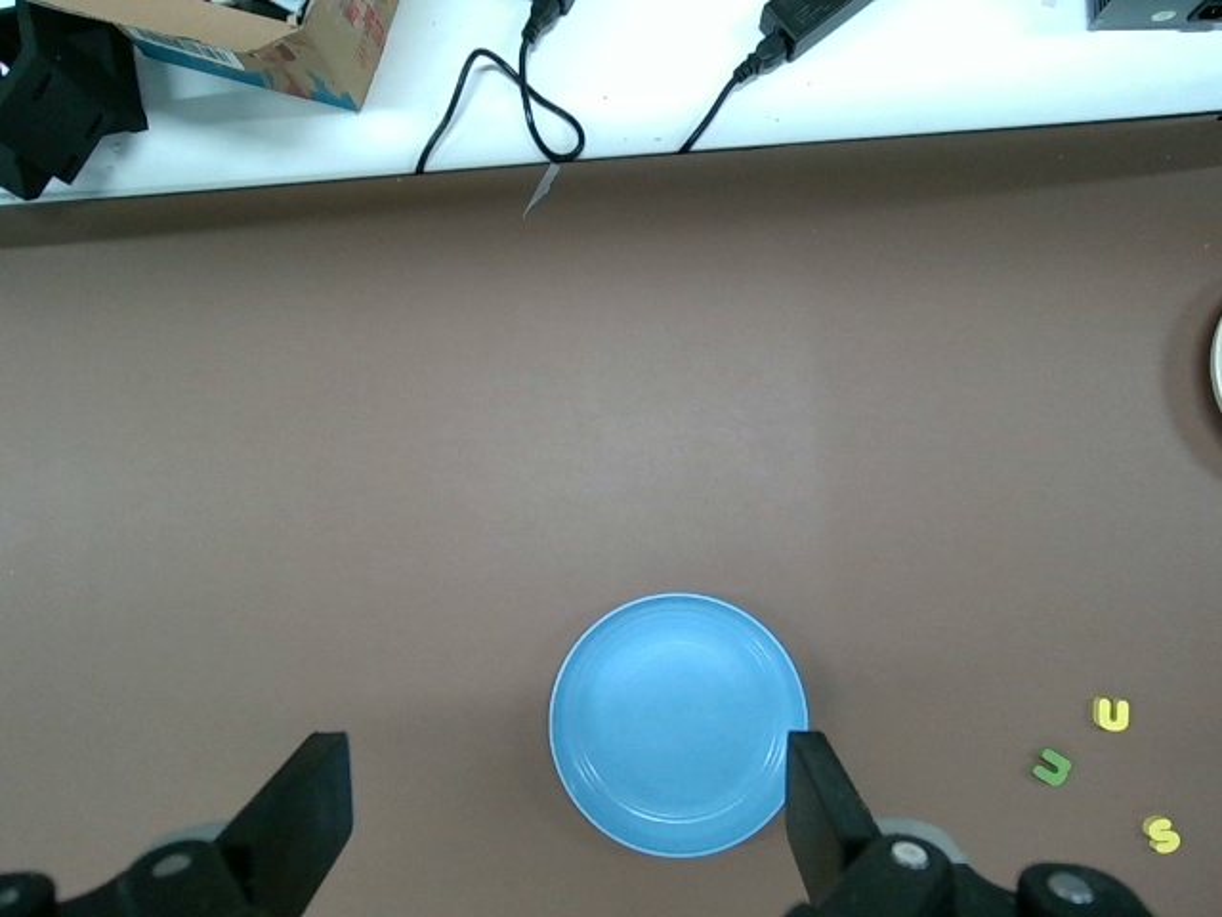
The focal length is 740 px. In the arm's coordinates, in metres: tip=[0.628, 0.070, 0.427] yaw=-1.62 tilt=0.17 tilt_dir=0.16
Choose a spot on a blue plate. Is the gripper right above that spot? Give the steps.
Blue plate: at (676, 698)
Where the gripper would land: (626, 585)
Error right in the picture ≈ 0.038 m
Error up in the picture ≈ -0.088 m
Picture right, in the arm's axes = (cos(yaw), sin(yaw)) = (cos(-1.62), sin(-1.62)) = (-0.049, -0.999)
Picture up, in the arm's axes = (-sin(yaw), cos(yaw)) = (0.999, -0.049)
Move = error right * picture right + error up * picture up = 0.038 * (-0.049, -0.999) + (-0.088) * (0.999, -0.049) = (-0.090, -0.034) m
New position = tip + move = (0.628, 0.070) + (-0.090, -0.034) = (0.538, 0.036) m
Length of the move = sqrt((-0.090)^2 + (-0.034)^2) = 0.096 m
Lined up (within 0.02 m)? 0.096 >= 0.02, so no
